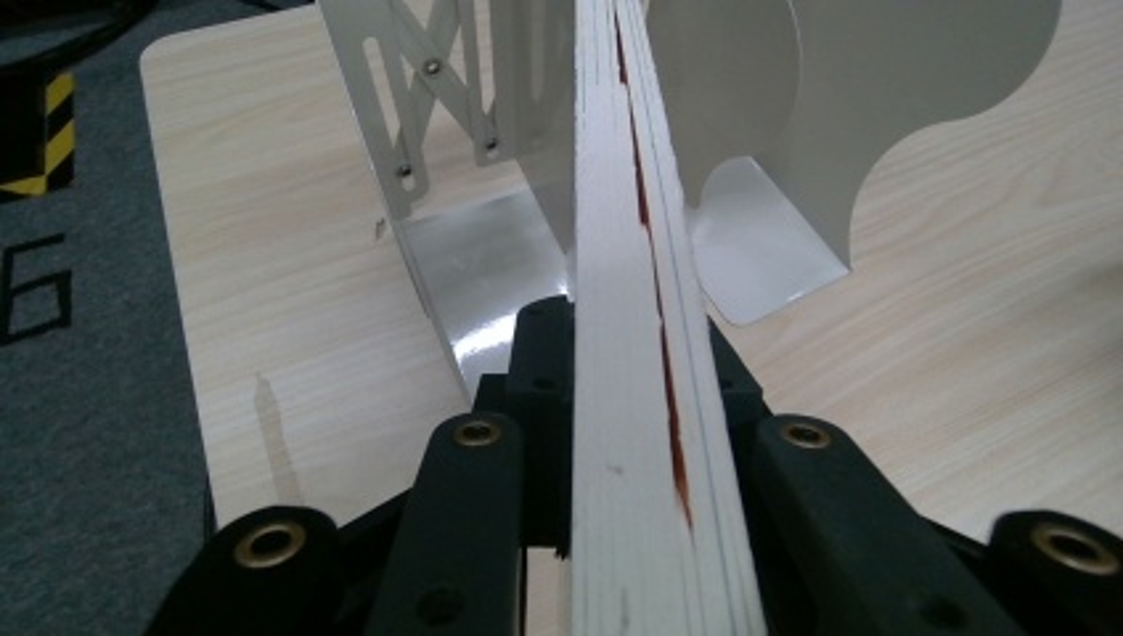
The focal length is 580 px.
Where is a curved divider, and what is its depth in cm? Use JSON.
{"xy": [819, 120], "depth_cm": 31.3}
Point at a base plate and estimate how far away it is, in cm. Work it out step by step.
Pixel: (491, 266)
Endpoints: (432, 311), (557, 248)
Size in pixels = sqrt((557 - 432)^2 + (311 - 248)^2) = 140 px
Physical size ≈ 7.9 cm
Distance = focal length * physical size / size in pixels = 580 * 7.9 / 140 = 32.7 cm
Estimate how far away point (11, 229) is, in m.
1.028
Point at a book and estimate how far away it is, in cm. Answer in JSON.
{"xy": [636, 329], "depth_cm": 8.0}
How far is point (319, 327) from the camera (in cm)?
30.2
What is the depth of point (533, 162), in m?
0.335
